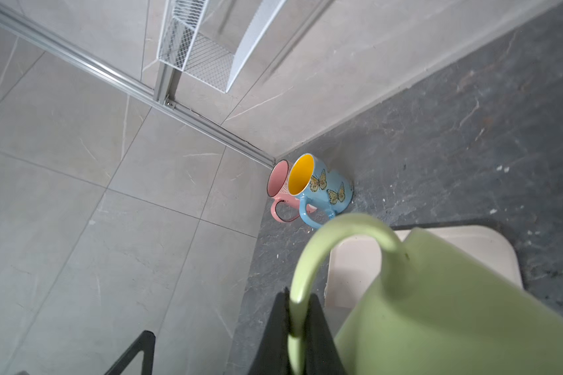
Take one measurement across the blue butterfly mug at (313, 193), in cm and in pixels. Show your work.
Real size ~ 9.8 cm
Edges: (299, 213), (331, 170)
Size in the image = sqrt((331 - 299)**2 + (213 - 170)**2) = 54 px
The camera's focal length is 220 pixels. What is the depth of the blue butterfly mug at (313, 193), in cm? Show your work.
Depth = focal length * real size / size in the image = 220 * 9.8 / 54 = 39.9 cm
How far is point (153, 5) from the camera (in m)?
0.457
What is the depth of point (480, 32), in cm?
38.2
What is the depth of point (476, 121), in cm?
32.6
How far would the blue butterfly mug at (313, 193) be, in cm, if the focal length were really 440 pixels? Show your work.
Depth = focal length * real size / size in the image = 440 * 9.8 / 54 = 79.9 cm
